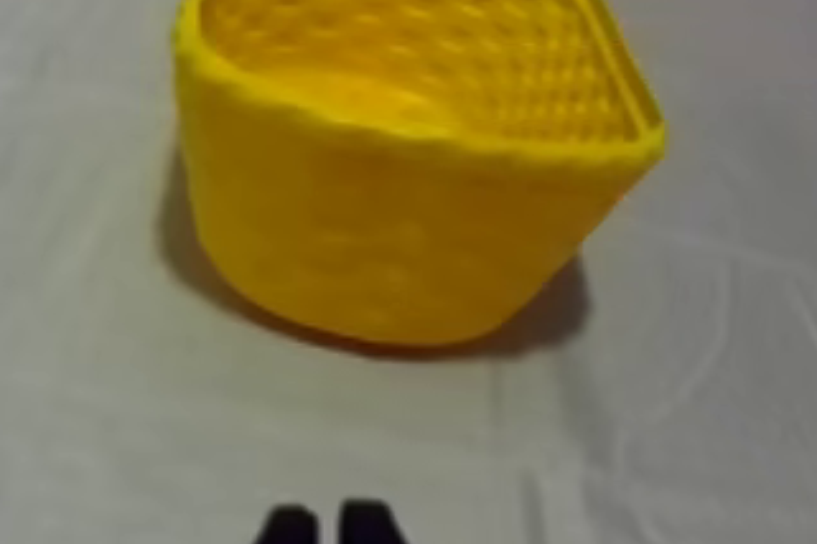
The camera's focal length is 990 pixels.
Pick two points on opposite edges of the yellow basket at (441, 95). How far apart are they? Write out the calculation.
Real size ≈ 15.4 cm
Opposite edges: (177, 57), (623, 190)
Size in pixels = √((623 − 177)² + (190 − 57)²) = 465 px
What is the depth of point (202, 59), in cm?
29.7
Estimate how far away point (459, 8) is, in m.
0.471
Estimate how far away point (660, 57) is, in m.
0.626
